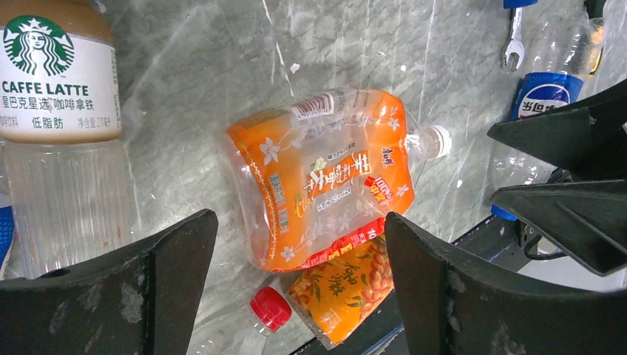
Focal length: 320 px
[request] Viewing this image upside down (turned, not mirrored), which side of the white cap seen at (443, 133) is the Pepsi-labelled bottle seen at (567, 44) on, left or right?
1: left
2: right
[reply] 1
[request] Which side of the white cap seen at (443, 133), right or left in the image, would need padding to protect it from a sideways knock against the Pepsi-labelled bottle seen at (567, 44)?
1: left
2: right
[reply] 2
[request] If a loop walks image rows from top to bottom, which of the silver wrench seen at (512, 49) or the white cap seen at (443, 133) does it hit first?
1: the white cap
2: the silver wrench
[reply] 2
